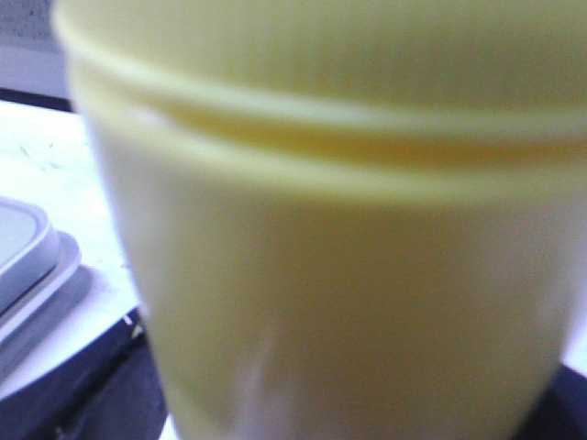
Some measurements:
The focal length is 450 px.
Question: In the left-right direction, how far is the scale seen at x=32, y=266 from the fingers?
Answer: Relative to the jaws, the side-to-side position of the scale seen at x=32, y=266 is 10.5 centimetres left.

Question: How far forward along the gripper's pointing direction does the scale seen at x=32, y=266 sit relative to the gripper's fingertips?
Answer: To be level with the scale seen at x=32, y=266, the gripper must still advance 6.1 centimetres.

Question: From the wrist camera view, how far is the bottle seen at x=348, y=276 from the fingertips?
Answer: Right now, the bottle seen at x=348, y=276 is 3.7 centimetres from the gripper tips.

